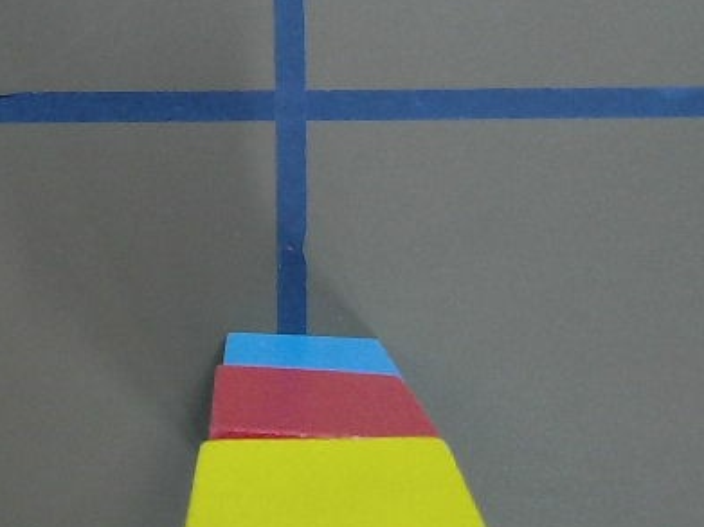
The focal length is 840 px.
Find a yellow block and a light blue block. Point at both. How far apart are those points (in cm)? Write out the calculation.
Yellow block: at (285, 509), depth ≈ 15.1 cm
Light blue block: at (249, 348), depth ≈ 25.7 cm
Gap in the image plane ≈ 1.0 cm
Depth gap = 25.7 - 15.1 = 10.6 cm
Total distance = sqrt(gap in the image plane^2 + depth gap^2) = sqrt(1.0^2 + 10.6^2) = 10.6 cm
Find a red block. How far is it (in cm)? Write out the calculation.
Position in the image: (258, 401)
Opposite edges: (213, 401), (418, 401)
Apparent size = 418 - 213 = 205 px
True size ≈ 5.3 cm
Distance = focal length * true size / apparent size = 840 * 5.3 / 205 = 21.7 cm
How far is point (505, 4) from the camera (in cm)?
27.5
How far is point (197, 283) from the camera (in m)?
0.275
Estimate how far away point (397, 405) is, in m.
0.209
